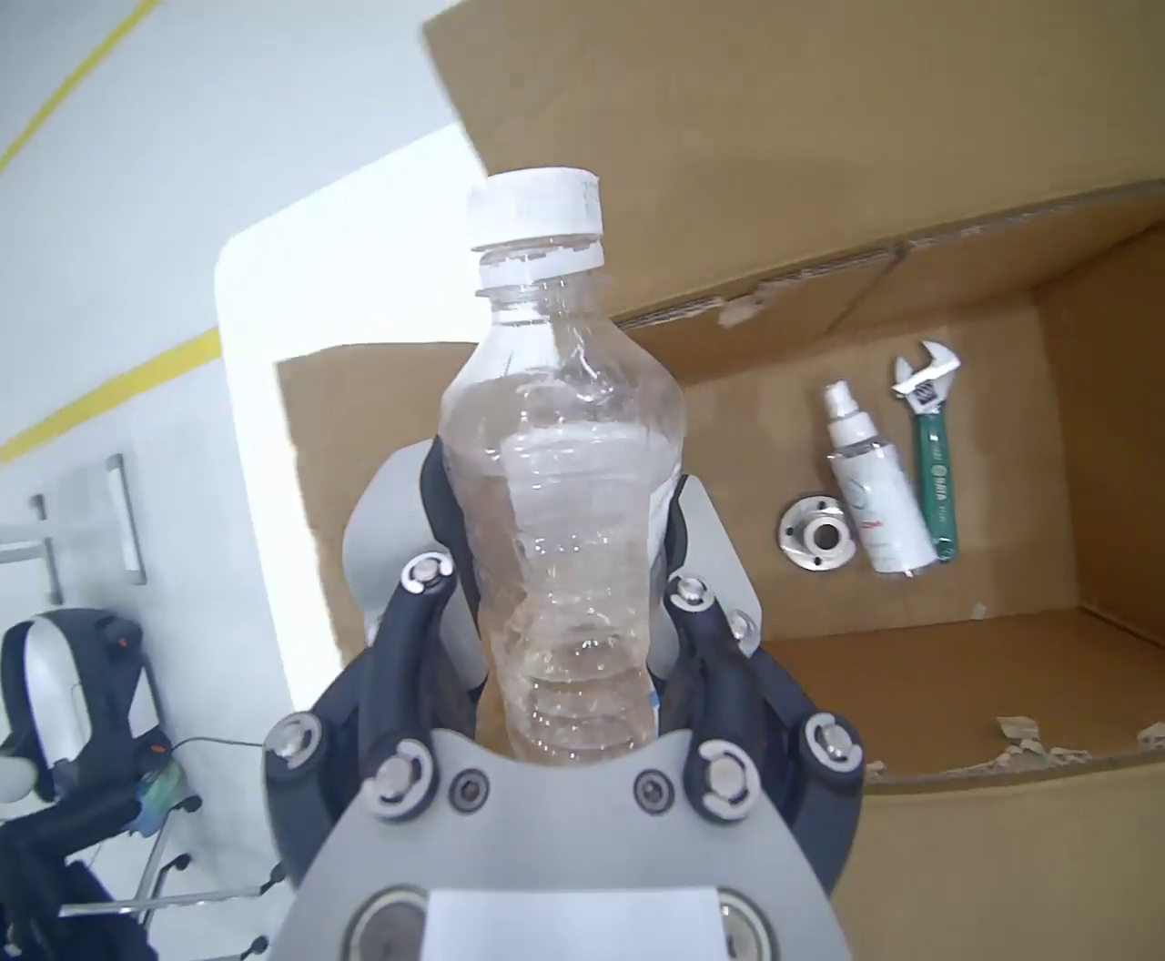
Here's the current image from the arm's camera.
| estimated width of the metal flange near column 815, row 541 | 48 mm. |
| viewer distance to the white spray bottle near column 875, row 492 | 285 mm. |
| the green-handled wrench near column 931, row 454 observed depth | 290 mm. |
